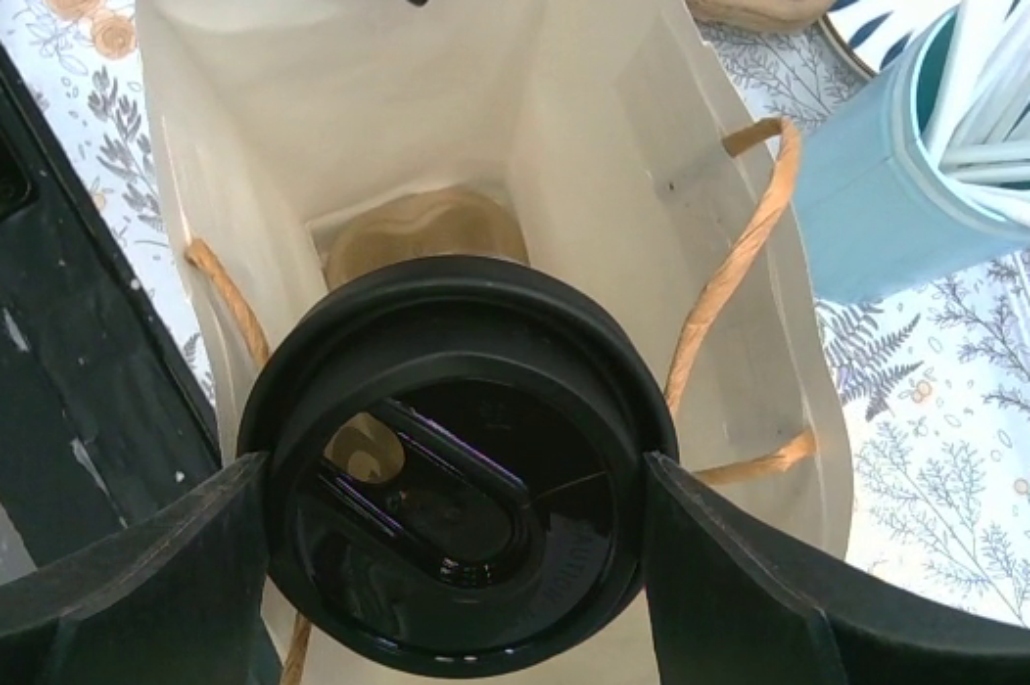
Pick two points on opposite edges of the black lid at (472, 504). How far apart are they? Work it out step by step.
Actual size ~ 8.1 cm
Endpoints: (411, 262), (514, 668)
Size in pixels = sqrt((514 - 411)**2 + (668 - 262)**2) = 419 px
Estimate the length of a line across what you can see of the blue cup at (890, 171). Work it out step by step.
Actual size ~ 9.4 cm
Endpoints: (857, 95), (937, 276)
Size in pixels = sqrt((937 - 857)**2 + (276 - 95)**2) = 198 px
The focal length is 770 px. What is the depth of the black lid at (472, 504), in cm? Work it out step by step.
Depth = focal length * actual size / size in pixels = 770 * 8.1 / 419 = 14.9 cm
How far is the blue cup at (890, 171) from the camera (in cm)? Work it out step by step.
Depth = focal length * actual size / size in pixels = 770 * 9.4 / 198 = 36.6 cm
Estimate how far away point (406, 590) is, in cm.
14.6
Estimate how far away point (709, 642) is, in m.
0.098
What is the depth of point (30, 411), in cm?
44.6
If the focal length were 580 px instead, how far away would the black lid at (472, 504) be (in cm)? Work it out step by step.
Depth = focal length * actual size / size in pixels = 580 * 8.1 / 419 = 11.2 cm
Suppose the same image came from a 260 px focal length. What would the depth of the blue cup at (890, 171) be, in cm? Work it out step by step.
Depth = focal length * actual size / size in pixels = 260 * 9.4 / 198 = 12.3 cm
